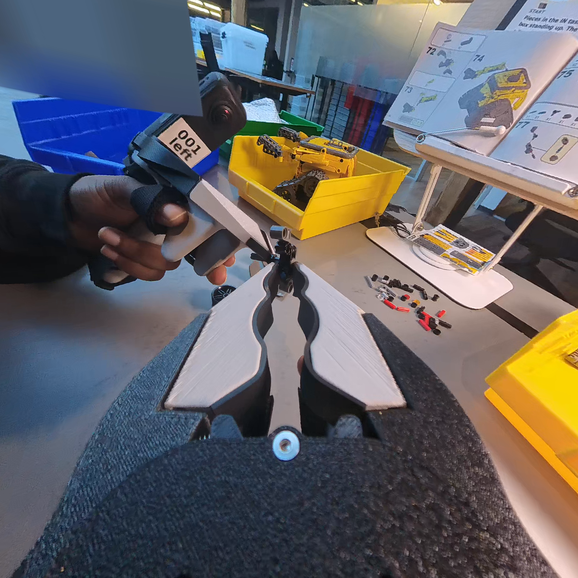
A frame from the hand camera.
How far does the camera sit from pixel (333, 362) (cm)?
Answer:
~7.5cm
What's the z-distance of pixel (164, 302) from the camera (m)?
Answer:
~0.258m
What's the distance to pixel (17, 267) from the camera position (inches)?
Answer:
~9.4in
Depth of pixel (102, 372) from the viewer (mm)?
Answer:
~194mm
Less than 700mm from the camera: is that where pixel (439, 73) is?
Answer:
yes
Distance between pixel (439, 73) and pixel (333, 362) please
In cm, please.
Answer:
~48.4cm
